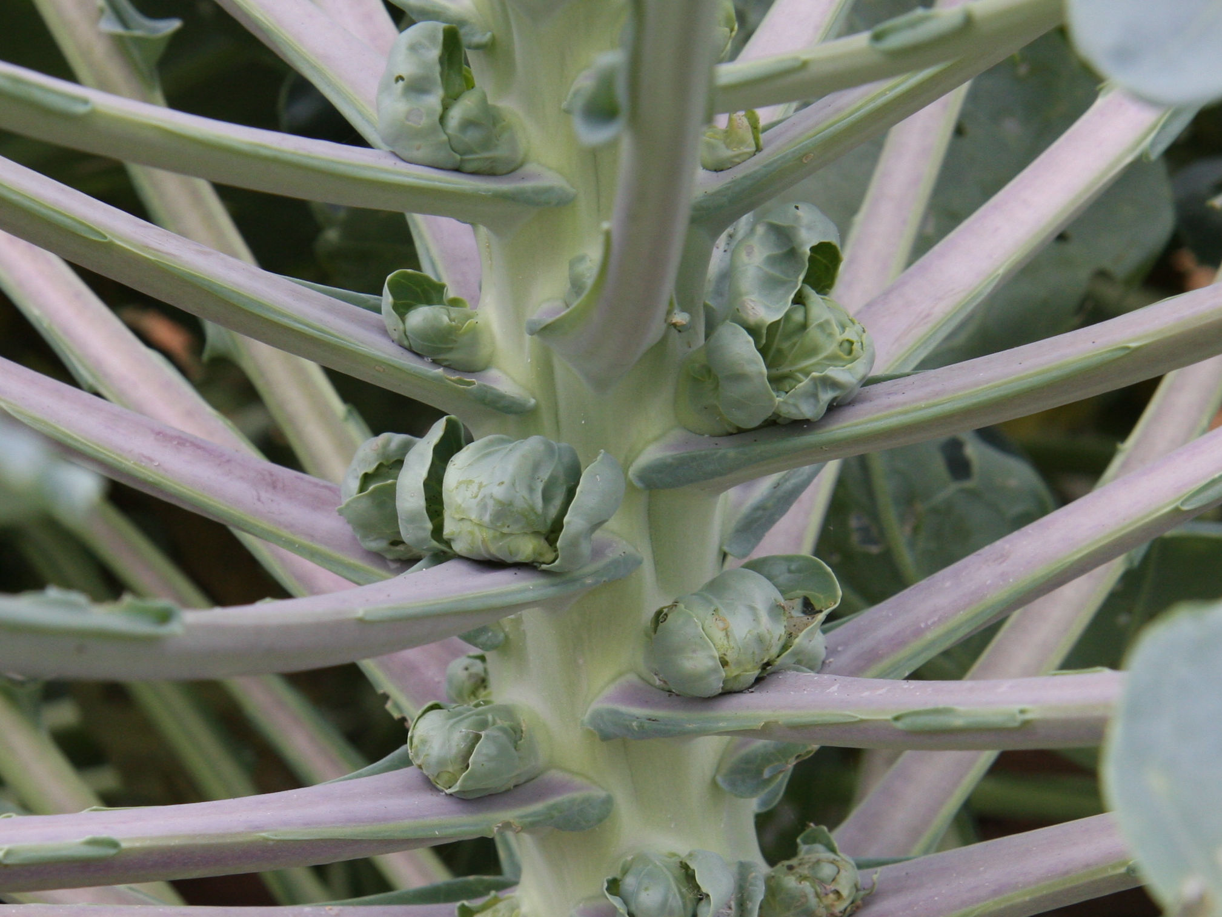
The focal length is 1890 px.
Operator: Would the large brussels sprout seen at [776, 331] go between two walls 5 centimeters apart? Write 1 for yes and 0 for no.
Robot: 1
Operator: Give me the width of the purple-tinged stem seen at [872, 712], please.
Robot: ~1.3 centimeters.
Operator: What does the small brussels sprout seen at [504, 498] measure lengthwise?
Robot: ~4.4 centimeters.
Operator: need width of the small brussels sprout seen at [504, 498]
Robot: ~2.5 centimeters.
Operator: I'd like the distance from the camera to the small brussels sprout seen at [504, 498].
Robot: ~37.4 centimeters.
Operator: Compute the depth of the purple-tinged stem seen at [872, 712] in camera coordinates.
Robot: ~36.0 centimeters.
